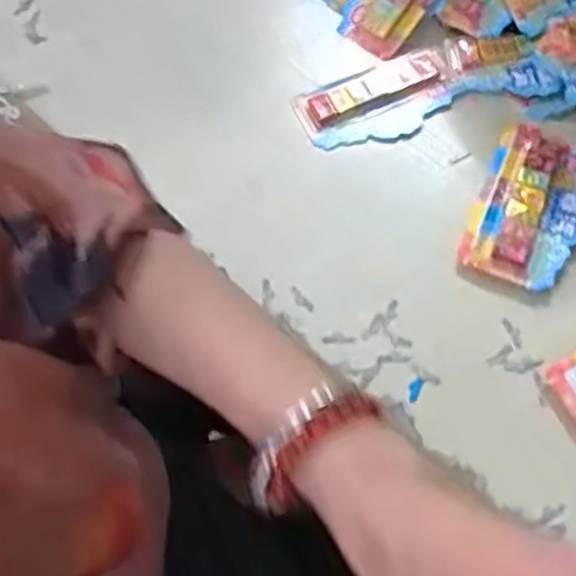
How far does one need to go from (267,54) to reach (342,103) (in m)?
0.095

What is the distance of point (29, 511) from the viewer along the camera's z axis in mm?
277

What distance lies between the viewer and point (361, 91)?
0.617m

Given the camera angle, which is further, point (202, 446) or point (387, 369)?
point (202, 446)

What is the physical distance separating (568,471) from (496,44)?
368 millimetres

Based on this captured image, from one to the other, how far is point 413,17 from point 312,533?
1.493 feet

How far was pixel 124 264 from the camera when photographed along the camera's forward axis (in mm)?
340

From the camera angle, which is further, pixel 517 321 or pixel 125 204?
pixel 517 321

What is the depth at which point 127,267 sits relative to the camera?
0.341 metres

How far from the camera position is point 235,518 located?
2.046 feet

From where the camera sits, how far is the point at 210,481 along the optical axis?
0.617 meters

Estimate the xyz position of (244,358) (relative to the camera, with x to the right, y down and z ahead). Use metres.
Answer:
(-0.020, 0.033, 0.360)

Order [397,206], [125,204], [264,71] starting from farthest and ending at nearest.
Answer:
1. [264,71]
2. [397,206]
3. [125,204]

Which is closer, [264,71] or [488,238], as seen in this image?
[488,238]

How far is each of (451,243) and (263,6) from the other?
313 millimetres

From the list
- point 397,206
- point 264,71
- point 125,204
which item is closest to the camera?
point 125,204

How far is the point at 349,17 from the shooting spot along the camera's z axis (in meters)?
0.649

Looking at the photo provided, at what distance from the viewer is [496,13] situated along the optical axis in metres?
0.616

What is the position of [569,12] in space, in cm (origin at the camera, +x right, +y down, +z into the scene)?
(25.1, -24.4, 59.8)

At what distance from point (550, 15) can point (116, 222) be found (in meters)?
0.459

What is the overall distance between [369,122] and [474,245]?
14.6 centimetres

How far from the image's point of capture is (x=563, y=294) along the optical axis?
52.6cm

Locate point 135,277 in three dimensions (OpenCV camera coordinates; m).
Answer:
(-0.068, -0.006, 0.341)
